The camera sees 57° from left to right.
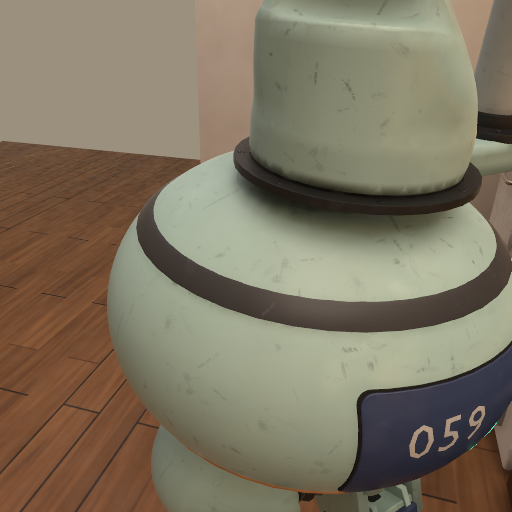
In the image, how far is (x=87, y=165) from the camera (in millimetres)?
3939

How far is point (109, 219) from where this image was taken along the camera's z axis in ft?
9.44

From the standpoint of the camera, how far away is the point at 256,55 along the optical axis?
0.27 meters

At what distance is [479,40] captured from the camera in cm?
182.3

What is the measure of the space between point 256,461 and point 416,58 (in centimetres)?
23.6

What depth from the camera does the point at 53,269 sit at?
228.7 centimetres

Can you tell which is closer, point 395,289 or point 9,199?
point 395,289

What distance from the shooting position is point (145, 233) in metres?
0.33

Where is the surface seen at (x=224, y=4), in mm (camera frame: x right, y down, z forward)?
(-136, -1083, 2027)

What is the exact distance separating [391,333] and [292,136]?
0.12 metres

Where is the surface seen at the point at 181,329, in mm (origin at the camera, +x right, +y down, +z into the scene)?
(-44, 44, 279)

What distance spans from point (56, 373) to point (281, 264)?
5.137ft

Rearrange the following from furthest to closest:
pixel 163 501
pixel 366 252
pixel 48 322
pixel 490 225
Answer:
1. pixel 48 322
2. pixel 163 501
3. pixel 490 225
4. pixel 366 252

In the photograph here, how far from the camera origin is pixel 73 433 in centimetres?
138.2

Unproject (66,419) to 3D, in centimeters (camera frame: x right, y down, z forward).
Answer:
(-57.6, 49.7, 143.0)

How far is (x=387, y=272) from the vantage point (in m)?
0.27

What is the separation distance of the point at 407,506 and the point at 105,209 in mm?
2804

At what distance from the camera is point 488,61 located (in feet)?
1.38

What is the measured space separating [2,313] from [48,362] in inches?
17.13

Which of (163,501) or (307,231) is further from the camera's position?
(163,501)

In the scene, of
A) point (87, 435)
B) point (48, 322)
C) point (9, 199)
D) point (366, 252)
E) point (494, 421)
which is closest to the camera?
point (366, 252)

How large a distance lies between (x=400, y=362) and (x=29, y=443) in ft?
4.57

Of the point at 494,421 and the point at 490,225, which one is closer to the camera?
the point at 494,421
